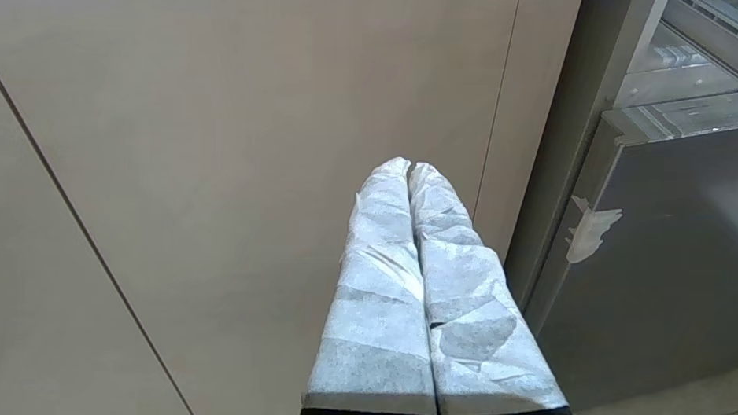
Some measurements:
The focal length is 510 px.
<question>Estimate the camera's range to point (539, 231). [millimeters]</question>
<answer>743mm</answer>
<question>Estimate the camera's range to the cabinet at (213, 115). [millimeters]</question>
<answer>529mm</answer>
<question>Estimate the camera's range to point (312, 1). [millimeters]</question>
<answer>470mm</answer>
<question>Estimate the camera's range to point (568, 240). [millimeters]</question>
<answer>694mm</answer>
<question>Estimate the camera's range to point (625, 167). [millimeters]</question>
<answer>584mm</answer>
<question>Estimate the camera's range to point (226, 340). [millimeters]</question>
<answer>816mm</answer>
